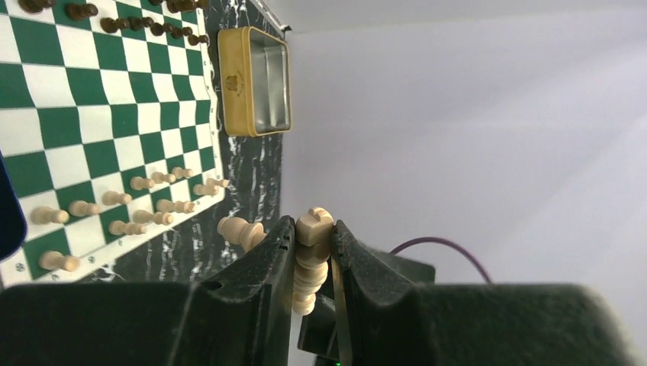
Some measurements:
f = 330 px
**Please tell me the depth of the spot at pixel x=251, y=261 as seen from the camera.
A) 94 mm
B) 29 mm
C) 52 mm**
A

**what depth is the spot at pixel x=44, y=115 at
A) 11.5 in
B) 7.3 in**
A

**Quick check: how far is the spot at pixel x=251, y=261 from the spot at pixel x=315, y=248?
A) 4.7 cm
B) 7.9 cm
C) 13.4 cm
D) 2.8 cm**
A

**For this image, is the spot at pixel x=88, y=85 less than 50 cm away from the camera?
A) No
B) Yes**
B

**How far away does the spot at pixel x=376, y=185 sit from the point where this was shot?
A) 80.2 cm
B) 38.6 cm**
A

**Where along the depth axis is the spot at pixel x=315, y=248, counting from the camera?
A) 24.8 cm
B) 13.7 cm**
B

